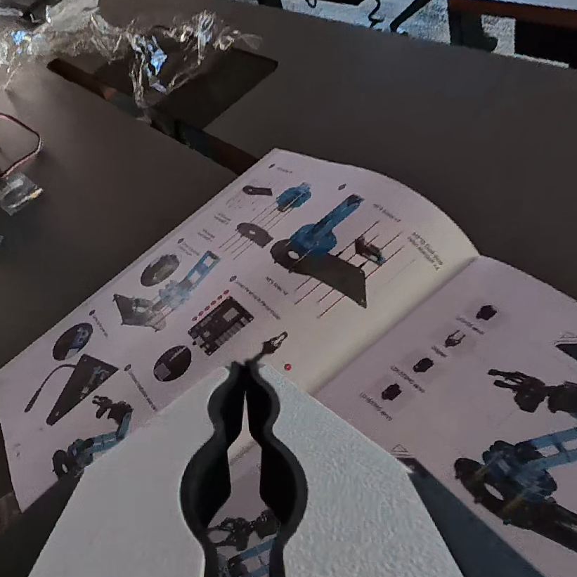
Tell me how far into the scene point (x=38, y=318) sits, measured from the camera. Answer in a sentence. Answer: Point (x=38, y=318) is at a depth of 438mm.
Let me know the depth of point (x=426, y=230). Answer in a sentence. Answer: The camera is separated from point (x=426, y=230) by 333mm.
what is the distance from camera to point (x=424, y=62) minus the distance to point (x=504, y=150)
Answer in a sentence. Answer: In this image, point (x=424, y=62) is behind point (x=504, y=150) by roughly 96mm.
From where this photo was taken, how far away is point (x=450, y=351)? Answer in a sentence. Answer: The estimated depth of point (x=450, y=351) from the camera is 290mm.
